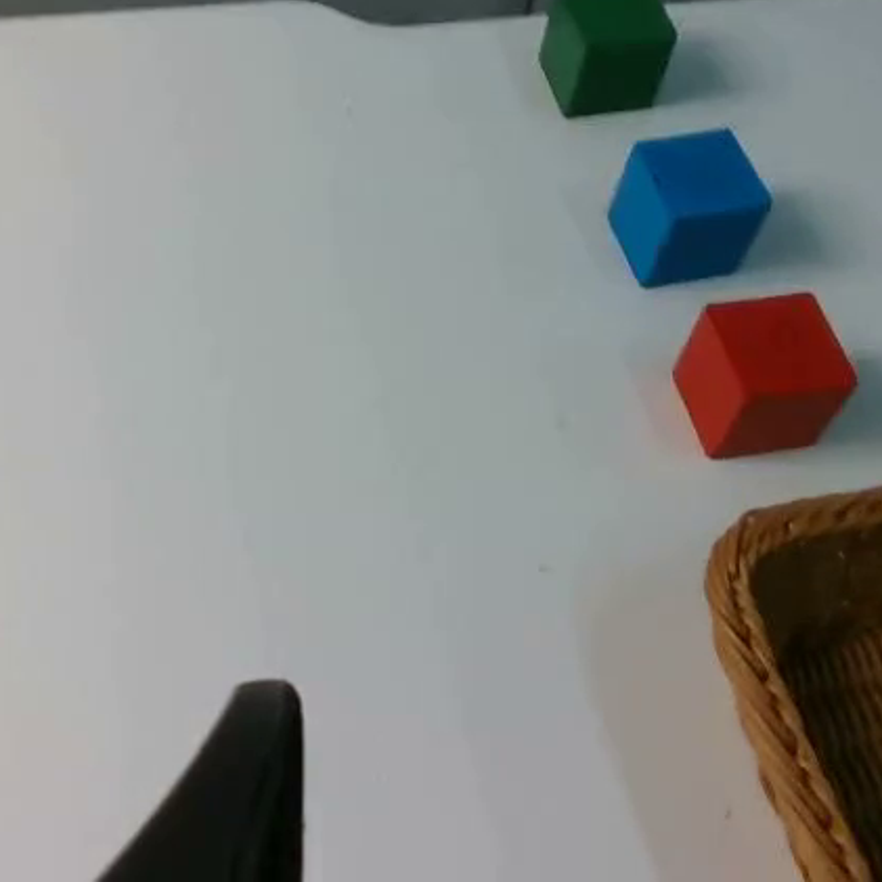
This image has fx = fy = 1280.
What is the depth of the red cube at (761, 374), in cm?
53.7
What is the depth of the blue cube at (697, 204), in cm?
62.0
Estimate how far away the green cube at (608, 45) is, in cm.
70.7
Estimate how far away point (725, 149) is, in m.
0.60
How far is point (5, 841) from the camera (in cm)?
44.8
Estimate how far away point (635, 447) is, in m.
0.56
